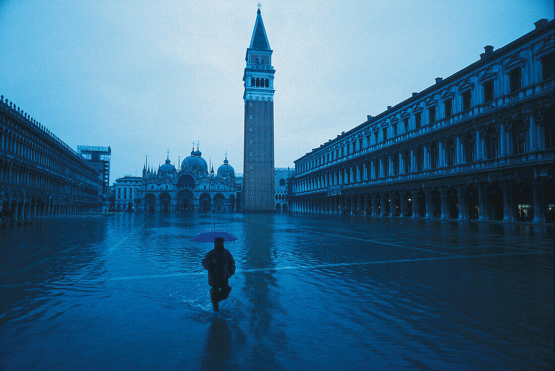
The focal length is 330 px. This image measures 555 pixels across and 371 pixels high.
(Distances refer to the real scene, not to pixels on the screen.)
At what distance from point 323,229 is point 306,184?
5046 cm

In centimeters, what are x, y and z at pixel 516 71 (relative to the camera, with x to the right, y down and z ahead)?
(1729, -827, 2402)

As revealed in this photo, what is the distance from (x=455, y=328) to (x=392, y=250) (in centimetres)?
721

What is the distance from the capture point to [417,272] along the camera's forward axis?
25.8 ft

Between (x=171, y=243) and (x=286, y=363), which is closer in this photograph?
(x=286, y=363)

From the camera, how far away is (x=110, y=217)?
50438 millimetres

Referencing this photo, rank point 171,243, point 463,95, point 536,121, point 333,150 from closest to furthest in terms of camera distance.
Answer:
point 171,243, point 536,121, point 463,95, point 333,150

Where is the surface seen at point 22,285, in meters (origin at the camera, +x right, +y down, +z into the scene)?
(-5.29, 2.08, 6.90)

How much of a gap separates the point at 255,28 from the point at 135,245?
7721 cm

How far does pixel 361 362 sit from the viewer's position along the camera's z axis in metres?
3.65

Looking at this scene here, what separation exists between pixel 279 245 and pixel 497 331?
31.5 ft

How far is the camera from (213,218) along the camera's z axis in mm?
44906

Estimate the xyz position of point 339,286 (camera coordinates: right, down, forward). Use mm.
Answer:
(1273, 2056, 6777)

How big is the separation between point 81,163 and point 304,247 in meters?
70.2

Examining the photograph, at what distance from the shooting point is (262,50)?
251 feet

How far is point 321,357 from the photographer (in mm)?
3771

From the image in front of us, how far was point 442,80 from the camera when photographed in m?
30.6

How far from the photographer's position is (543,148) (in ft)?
70.9

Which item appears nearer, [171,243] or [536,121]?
[171,243]

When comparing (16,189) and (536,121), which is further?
(16,189)

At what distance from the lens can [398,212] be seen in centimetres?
3919

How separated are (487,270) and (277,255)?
5828mm

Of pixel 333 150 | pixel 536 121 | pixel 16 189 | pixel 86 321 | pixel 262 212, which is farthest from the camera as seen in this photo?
pixel 262 212
